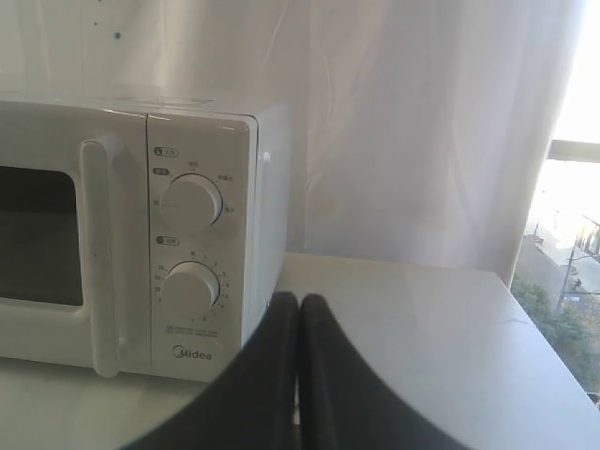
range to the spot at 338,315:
61.3 centimeters
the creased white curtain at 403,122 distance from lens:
76.3 centimeters
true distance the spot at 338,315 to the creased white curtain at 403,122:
34.2 centimeters
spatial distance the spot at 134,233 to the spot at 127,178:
4.9 centimeters
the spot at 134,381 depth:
45.8 centimeters
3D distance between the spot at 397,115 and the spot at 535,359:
40.9 centimeters
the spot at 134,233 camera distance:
38.5 centimeters
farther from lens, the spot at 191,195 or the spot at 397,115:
the spot at 397,115
